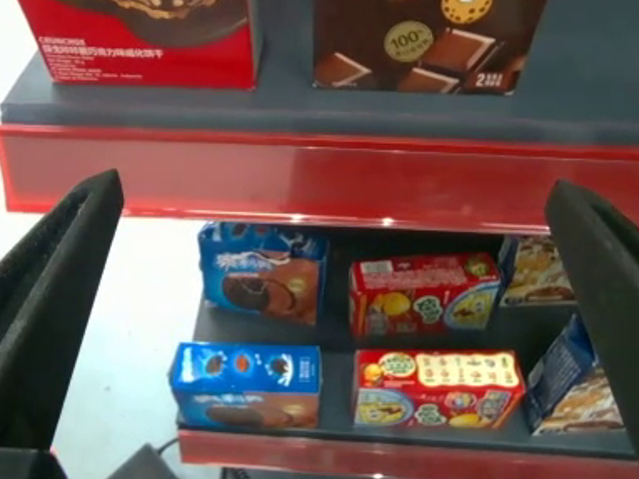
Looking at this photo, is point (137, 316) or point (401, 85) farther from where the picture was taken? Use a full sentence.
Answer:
Of point (137, 316) and point (401, 85), the more distant from the viewpoint is point (137, 316).
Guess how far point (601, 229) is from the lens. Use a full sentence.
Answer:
Point (601, 229) has a depth from the camera of 10.9 cm.
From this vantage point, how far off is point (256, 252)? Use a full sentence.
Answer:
Looking through the camera, point (256, 252) is about 58.4 cm away.
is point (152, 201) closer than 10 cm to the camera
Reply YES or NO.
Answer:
NO
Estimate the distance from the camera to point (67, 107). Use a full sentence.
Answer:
The depth at point (67, 107) is 24.5 cm.
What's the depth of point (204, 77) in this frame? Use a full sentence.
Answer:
Seen from the camera, point (204, 77) lies at a depth of 24.9 cm.
